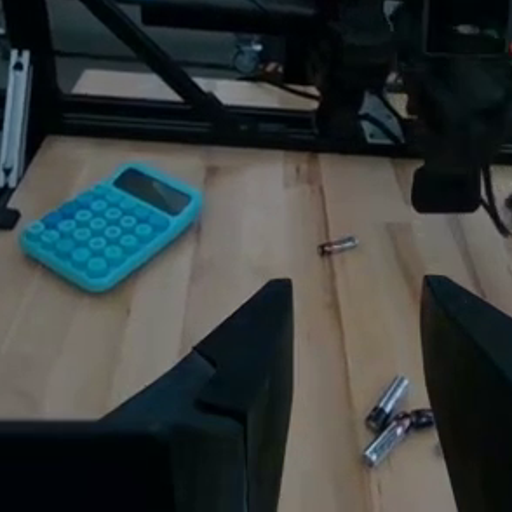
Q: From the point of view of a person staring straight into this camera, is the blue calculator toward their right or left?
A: right
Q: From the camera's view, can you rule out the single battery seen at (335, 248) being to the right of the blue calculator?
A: no
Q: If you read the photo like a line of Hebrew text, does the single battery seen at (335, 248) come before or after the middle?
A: before
